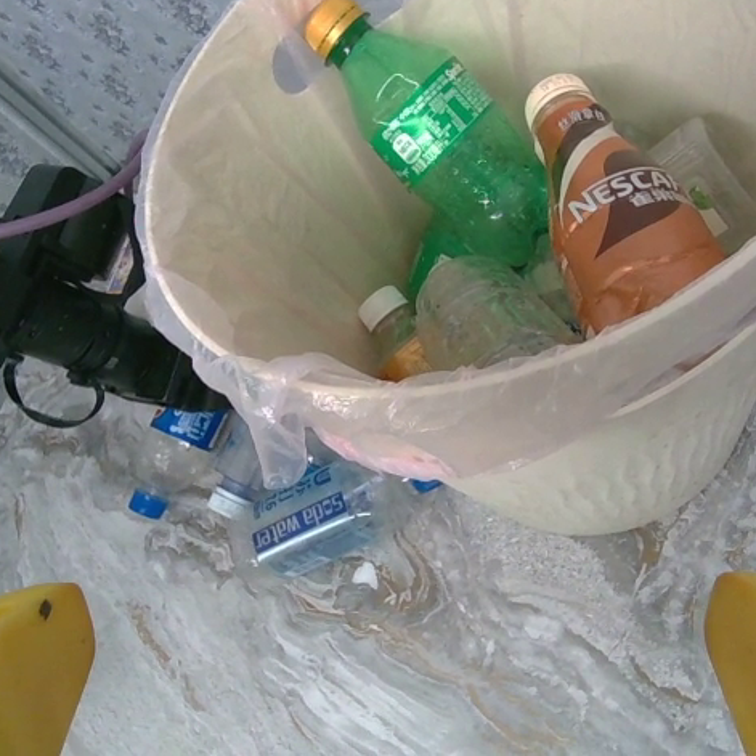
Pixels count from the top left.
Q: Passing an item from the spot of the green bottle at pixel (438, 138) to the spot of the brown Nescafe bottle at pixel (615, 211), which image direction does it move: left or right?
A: right
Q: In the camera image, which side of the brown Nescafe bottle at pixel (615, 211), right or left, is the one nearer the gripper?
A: left
